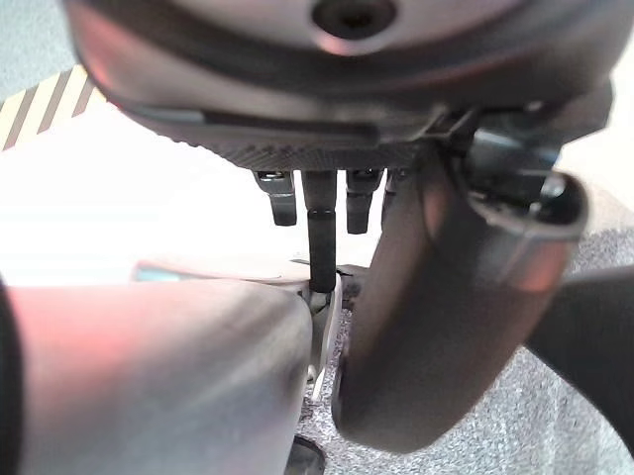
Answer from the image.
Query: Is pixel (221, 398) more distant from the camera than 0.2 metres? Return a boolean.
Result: False
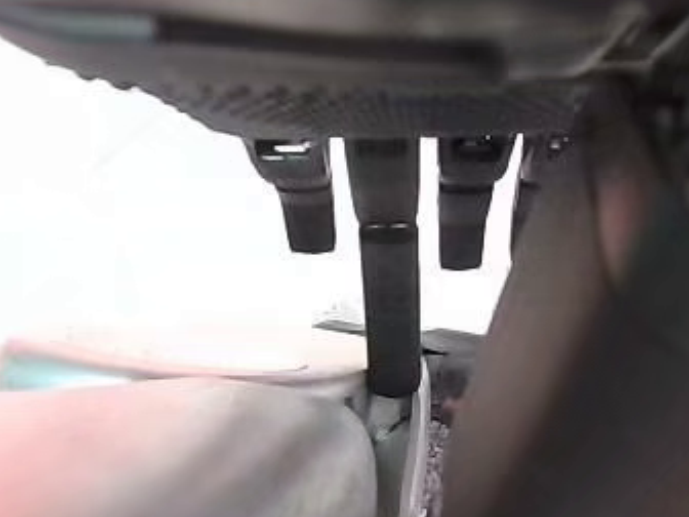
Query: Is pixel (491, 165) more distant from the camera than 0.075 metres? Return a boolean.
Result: True
